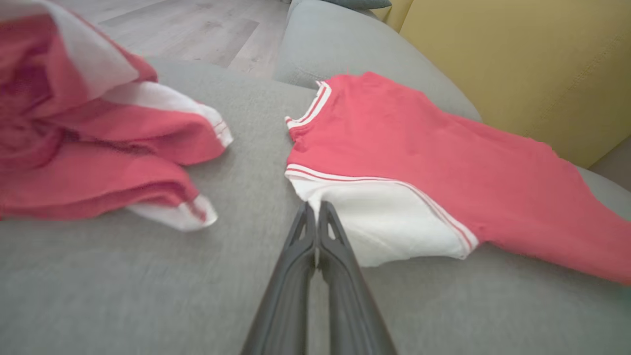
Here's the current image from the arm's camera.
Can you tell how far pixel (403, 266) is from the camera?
17.1 cm

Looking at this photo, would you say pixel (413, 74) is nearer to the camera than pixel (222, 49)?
Yes

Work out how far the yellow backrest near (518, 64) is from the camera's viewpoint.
60.8 cm

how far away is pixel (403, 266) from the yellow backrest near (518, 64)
74.8 cm

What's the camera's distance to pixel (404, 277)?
16.6 cm

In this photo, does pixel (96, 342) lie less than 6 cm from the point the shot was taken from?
No

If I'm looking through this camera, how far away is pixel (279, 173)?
20.4 cm

